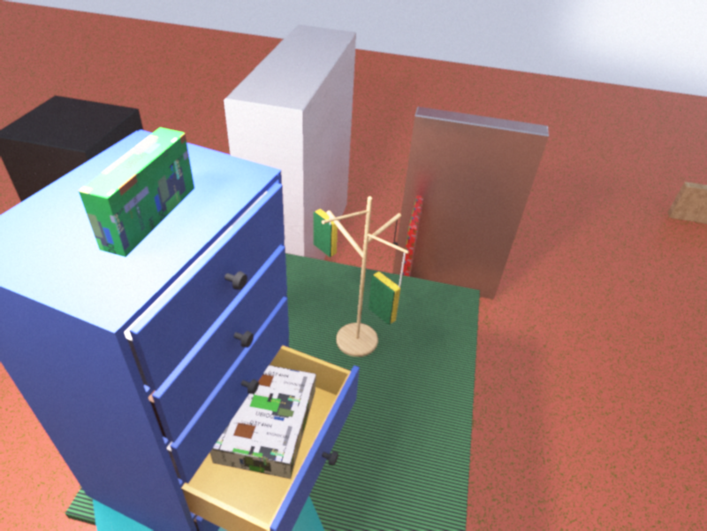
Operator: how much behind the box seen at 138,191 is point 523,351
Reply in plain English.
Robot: About 164.3 centimeters.
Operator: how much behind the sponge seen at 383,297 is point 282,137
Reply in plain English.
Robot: About 64.0 centimeters.
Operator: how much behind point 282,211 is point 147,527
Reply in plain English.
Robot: About 18.4 centimeters.
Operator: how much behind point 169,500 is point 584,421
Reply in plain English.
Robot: About 117.0 centimeters.
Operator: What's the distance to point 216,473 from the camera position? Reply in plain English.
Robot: The depth is 100.4 centimeters.
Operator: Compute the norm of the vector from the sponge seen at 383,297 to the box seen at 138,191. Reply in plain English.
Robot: 68.1 centimeters
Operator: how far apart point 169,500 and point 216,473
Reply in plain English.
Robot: Roughly 12.5 centimeters.
